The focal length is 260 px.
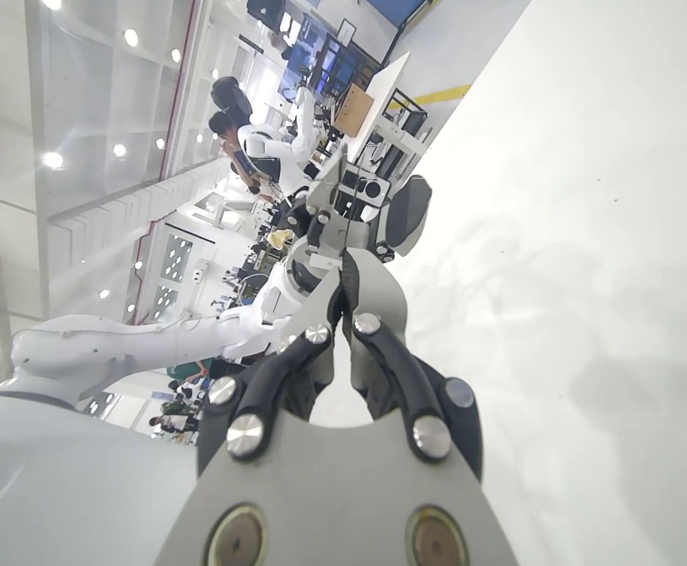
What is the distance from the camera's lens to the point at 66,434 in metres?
0.28

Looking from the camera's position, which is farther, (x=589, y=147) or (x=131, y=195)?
(x=131, y=195)

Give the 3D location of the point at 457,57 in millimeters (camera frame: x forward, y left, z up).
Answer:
(2034, -948, 1810)

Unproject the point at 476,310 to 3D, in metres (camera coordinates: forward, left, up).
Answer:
(0.262, -0.143, -0.043)

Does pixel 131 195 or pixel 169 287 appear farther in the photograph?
pixel 169 287

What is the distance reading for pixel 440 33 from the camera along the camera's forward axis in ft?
8.56

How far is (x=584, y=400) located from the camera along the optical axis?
16.3 centimetres

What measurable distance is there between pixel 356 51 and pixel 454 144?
17.338 ft

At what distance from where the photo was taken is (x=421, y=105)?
7.631 ft

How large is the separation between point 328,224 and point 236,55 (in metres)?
6.42

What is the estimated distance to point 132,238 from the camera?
452.3 cm

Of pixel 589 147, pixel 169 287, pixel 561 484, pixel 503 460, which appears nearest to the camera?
pixel 561 484

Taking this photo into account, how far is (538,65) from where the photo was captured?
0.33 m

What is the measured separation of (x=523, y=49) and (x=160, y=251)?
6.59m

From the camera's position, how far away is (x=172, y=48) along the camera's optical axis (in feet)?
13.43

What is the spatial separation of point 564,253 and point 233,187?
626.2cm

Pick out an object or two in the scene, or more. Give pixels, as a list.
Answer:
- zip tie (346, 230)

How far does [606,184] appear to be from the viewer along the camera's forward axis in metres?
0.20
